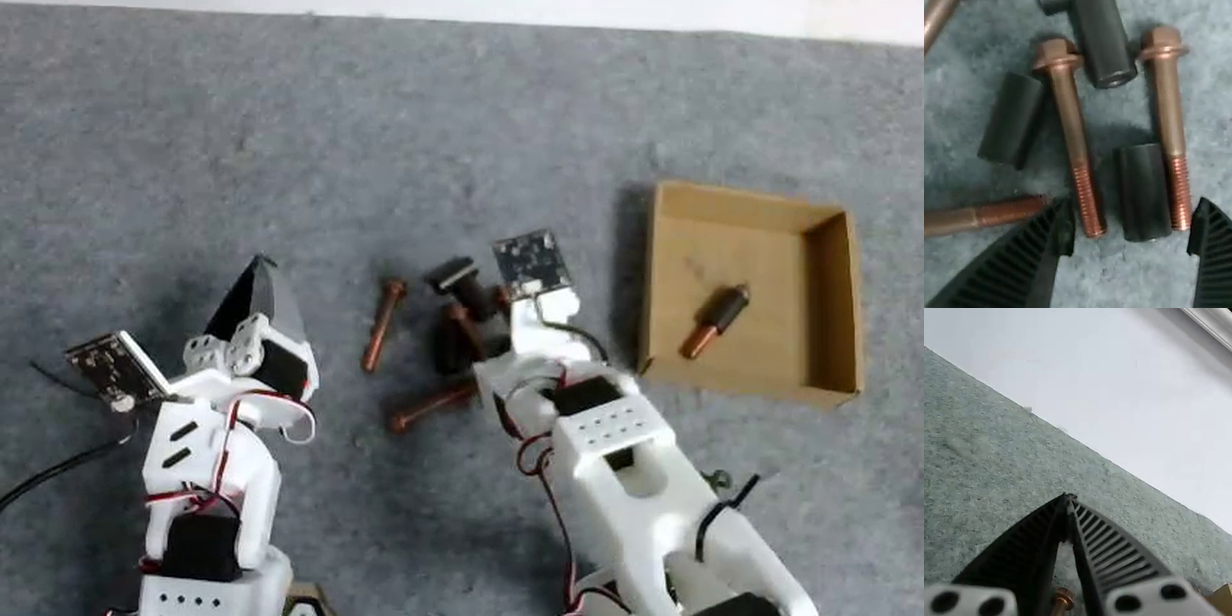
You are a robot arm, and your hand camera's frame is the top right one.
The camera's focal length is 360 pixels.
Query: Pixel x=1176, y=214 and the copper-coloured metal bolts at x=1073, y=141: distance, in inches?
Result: 1.9 in
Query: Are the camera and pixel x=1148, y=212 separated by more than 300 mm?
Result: No.
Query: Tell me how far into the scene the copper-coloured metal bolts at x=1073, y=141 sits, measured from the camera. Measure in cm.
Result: The depth is 13.7 cm.
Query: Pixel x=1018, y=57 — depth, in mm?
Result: About 150 mm from the camera.
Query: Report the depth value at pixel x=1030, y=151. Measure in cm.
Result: Roughly 14.8 cm.
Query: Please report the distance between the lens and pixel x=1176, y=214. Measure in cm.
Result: Roughly 13.5 cm.
